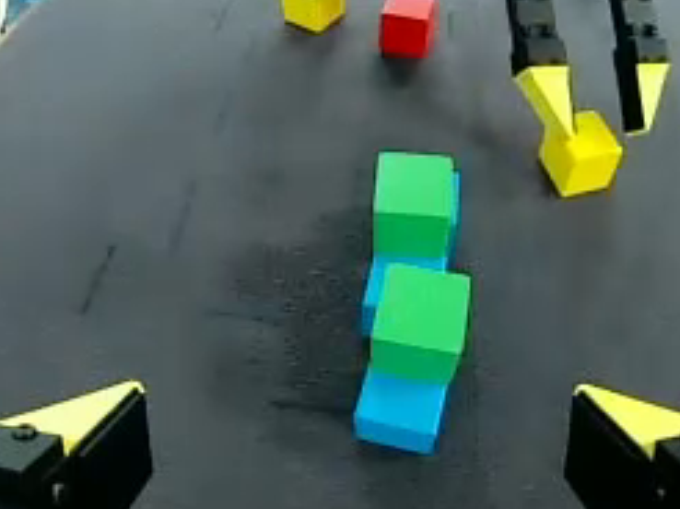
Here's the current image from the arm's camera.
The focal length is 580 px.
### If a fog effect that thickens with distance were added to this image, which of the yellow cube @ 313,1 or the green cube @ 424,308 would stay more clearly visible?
the green cube

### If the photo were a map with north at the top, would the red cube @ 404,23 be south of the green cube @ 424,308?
no

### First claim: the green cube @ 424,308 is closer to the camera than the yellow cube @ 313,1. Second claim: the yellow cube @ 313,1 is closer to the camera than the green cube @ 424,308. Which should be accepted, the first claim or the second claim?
the first claim

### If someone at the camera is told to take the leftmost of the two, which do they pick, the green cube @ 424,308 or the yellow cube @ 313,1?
the yellow cube

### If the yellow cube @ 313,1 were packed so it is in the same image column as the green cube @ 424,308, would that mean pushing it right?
yes

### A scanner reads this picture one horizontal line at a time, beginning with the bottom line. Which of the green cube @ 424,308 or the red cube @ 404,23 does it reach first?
the green cube

